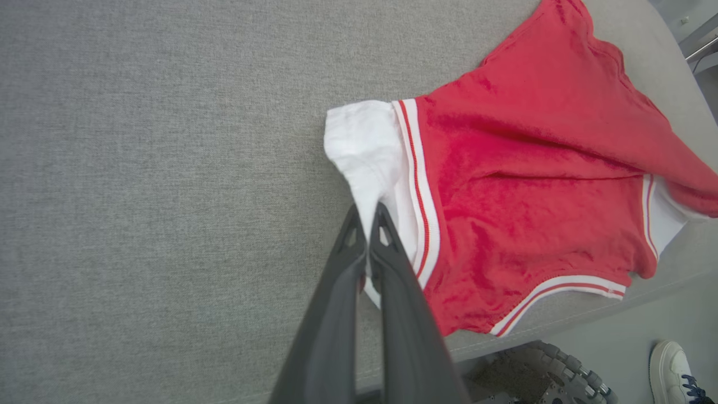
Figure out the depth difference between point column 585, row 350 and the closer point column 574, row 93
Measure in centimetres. 33.0 centimetres
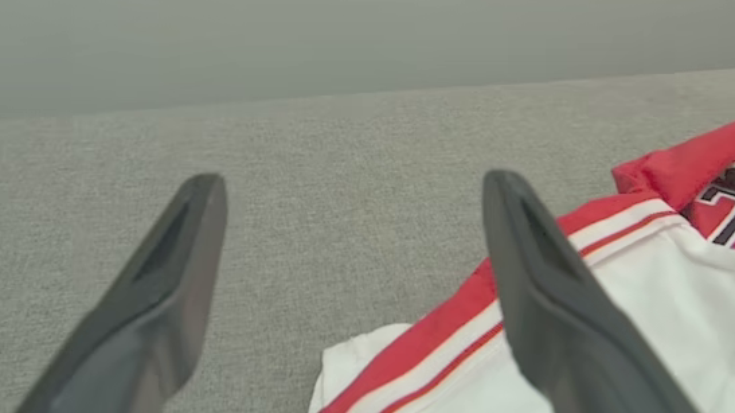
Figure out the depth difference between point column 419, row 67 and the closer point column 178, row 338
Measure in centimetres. 61.6 centimetres
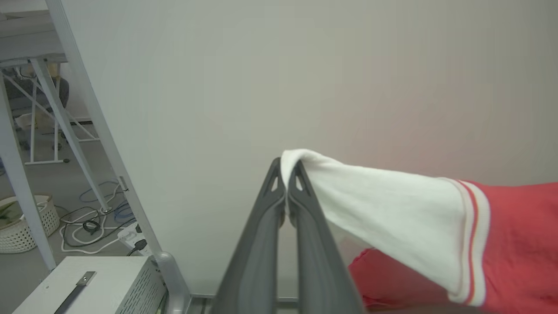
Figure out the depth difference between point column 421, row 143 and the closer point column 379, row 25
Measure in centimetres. 6.3 centimetres
